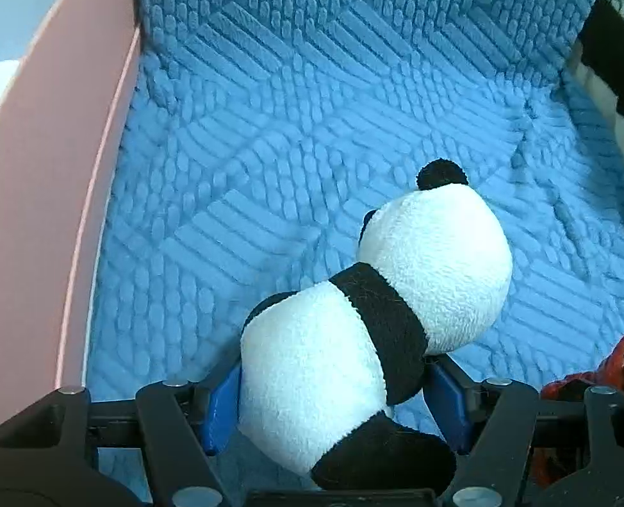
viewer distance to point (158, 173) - 11.0 inches
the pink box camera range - 6.4 inches
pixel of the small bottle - no small bottle in view
